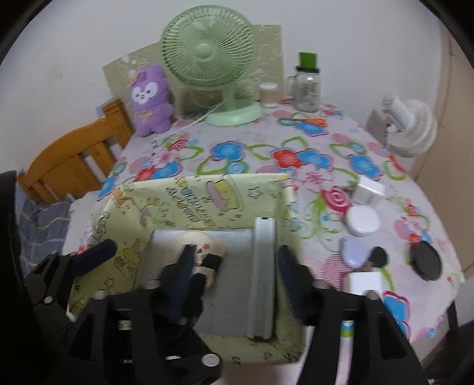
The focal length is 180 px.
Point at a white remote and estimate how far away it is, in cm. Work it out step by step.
Pixel: (263, 275)
Opposite edges: (251, 277), (276, 279)
Span in pixels = sqrt((276 - 251)^2 + (279 - 277)^2) = 25 px
True span ≈ 2.1 cm
Depth = focal length * true span / span in pixels = 180 * 2.1 / 25 = 15.1 cm
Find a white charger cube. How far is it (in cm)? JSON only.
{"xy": [369, 192], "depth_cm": 21.6}
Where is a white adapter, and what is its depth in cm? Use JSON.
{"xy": [366, 281], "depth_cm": 14.6}
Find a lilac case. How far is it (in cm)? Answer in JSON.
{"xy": [354, 252], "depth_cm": 18.7}
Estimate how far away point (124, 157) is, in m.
0.436
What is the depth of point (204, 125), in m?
0.472
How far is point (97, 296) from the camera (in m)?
0.061
